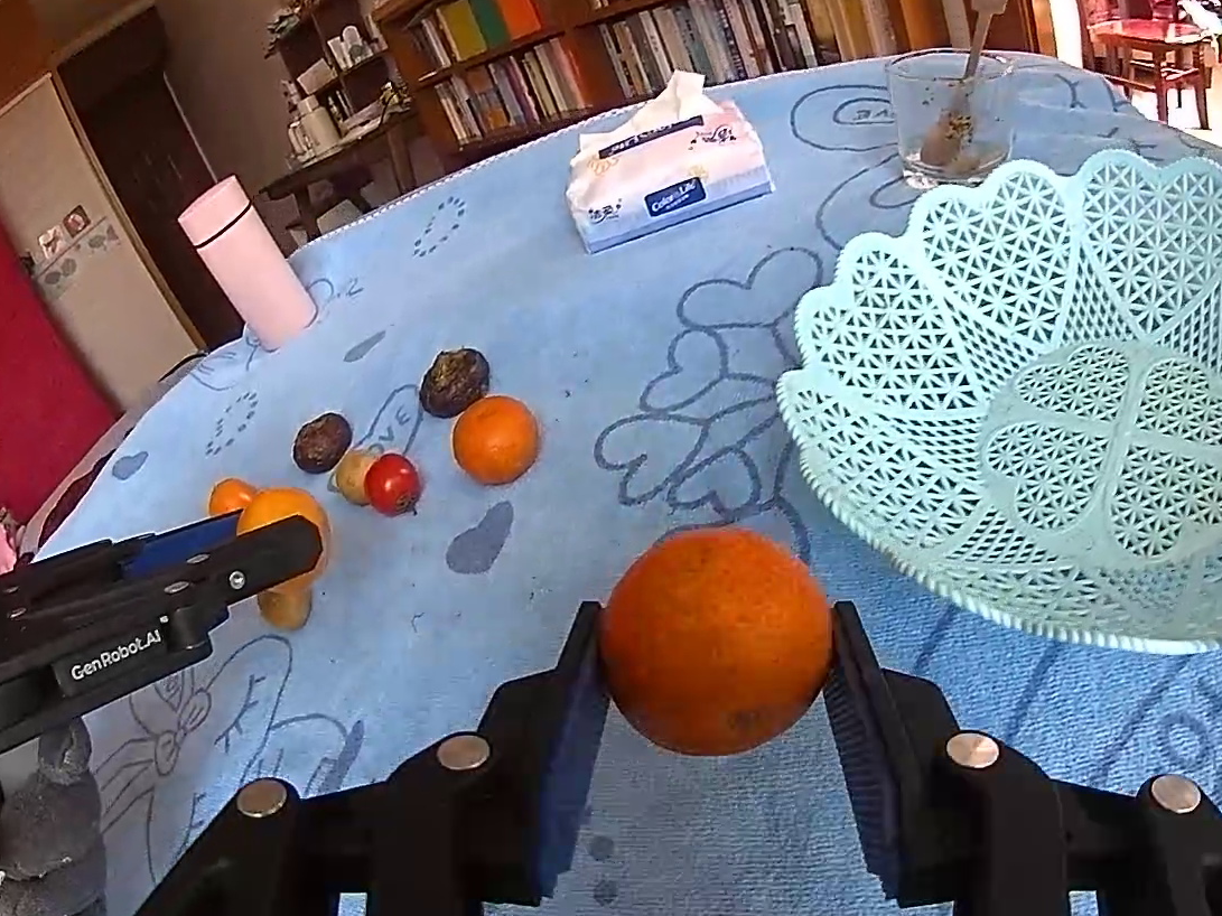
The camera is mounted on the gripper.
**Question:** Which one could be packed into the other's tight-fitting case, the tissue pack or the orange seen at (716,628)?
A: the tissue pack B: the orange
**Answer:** B

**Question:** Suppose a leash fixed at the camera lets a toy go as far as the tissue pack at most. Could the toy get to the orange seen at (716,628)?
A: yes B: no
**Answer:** A

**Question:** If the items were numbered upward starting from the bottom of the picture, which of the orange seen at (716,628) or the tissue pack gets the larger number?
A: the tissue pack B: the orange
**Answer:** A

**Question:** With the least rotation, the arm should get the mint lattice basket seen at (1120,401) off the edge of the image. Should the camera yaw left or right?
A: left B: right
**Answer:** A

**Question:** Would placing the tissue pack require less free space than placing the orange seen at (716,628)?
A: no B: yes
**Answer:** A

